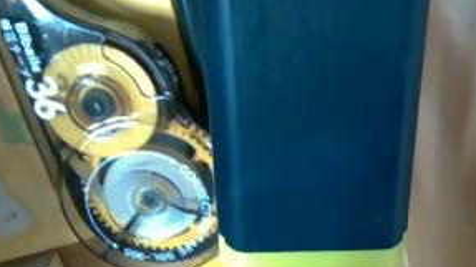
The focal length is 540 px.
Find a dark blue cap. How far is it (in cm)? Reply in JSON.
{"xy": [314, 24], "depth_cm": 5.7}
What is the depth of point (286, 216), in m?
0.07
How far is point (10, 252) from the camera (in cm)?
15.7
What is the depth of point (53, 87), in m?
0.13
